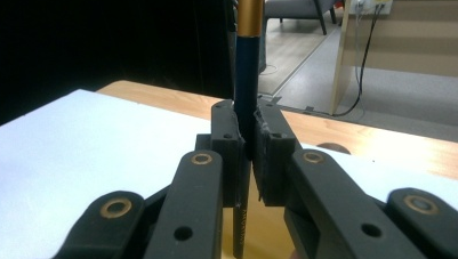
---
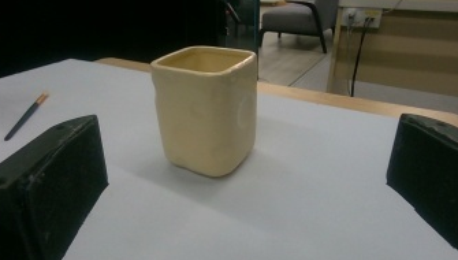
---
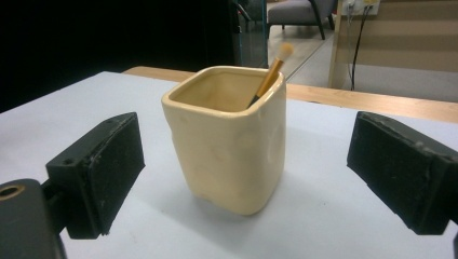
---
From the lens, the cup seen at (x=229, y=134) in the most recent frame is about 6.3 inches away.
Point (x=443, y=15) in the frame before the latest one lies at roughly 49.8 inches from the camera.
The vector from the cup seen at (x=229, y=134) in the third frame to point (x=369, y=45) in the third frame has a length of 57.8 inches.
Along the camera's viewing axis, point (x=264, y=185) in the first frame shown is 3.4 inches out.
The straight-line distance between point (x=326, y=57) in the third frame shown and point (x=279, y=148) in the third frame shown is 103.5 inches.
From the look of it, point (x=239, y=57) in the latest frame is 65.9 inches from the camera.
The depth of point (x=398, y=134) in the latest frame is 2.9 inches.
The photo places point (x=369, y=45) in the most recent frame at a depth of 51.3 inches.
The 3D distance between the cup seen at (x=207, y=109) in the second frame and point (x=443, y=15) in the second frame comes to 56.9 inches.
